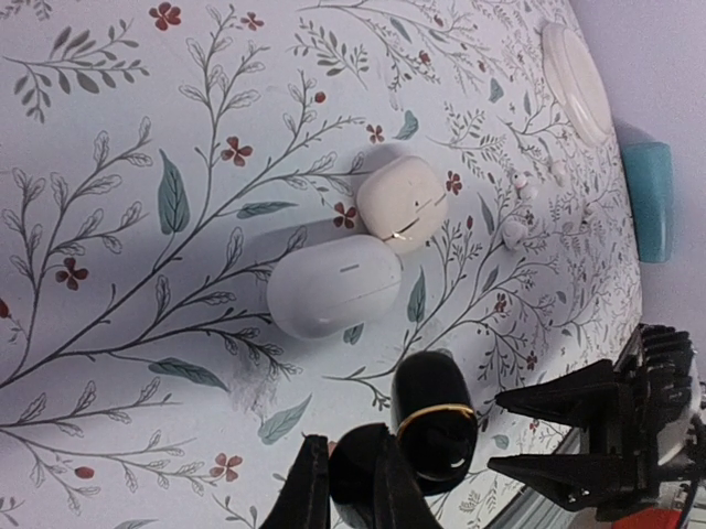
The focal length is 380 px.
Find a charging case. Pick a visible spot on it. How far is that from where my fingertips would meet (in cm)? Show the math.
Where the fingertips would meet: at (351, 449), depth ≈ 9.4 cm
Charging case: at (329, 287), depth ≈ 15.2 cm
Ahead = object depth - fingertip depth = 15.2 - 9.4 = 5.8 cm
Right of the fingertips ≈ -0.9 cm
Down from the fingertips ≈ -4.1 cm
Distance = sqrt(ahead^2 + right^2 + down^2) = sqrt(5.8^2 + (-0.9)^2 + (-4.1)^2) = 7.2 cm
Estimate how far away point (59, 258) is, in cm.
11.2
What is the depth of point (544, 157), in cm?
32.9
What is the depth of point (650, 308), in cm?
58.4
